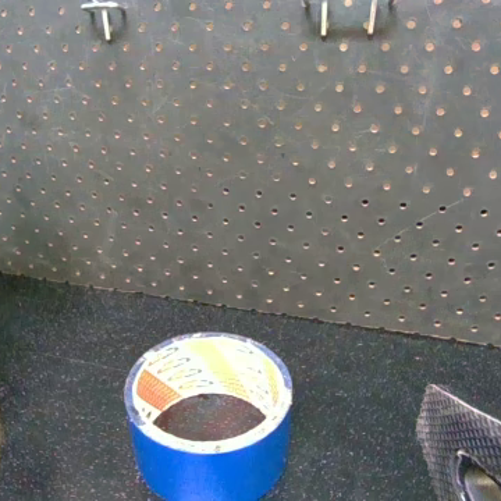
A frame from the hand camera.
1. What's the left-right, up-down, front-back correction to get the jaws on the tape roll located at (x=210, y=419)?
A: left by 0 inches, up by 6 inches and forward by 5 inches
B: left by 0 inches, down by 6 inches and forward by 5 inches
B
